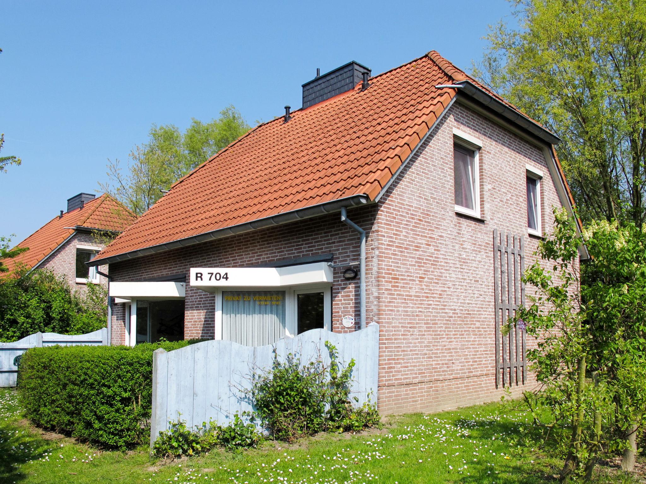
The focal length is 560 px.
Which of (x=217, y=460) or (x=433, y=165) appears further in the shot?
(x=433, y=165)

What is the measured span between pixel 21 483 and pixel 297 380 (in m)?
3.40

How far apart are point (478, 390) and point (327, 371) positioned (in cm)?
410

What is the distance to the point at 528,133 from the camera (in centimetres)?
1311

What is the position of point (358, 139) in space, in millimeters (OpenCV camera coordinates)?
(679, -1966, 10750)

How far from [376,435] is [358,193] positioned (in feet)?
11.3

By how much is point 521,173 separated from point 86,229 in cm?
1982

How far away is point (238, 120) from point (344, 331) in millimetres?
31315

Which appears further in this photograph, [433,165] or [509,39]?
[509,39]

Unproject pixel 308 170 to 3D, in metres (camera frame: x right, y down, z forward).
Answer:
(-0.28, -1.38, 10.90)

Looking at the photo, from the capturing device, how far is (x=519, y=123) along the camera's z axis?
41.1ft

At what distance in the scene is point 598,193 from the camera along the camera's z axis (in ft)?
74.4

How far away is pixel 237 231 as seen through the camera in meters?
10.5

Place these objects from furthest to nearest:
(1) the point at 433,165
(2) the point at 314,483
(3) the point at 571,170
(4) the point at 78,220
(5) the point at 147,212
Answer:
(4) the point at 78,220, (3) the point at 571,170, (5) the point at 147,212, (1) the point at 433,165, (2) the point at 314,483

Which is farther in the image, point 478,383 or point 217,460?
point 478,383

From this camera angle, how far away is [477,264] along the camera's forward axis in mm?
10961

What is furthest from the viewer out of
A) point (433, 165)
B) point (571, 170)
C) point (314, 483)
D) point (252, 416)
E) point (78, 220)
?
point (78, 220)

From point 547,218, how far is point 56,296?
17.0m

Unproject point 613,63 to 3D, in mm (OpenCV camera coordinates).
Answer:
(10607, -6525, 20469)

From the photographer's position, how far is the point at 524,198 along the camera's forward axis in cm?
1288

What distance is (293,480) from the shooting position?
5730 mm

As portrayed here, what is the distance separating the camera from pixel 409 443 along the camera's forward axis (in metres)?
7.06

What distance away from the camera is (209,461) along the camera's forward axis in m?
6.51
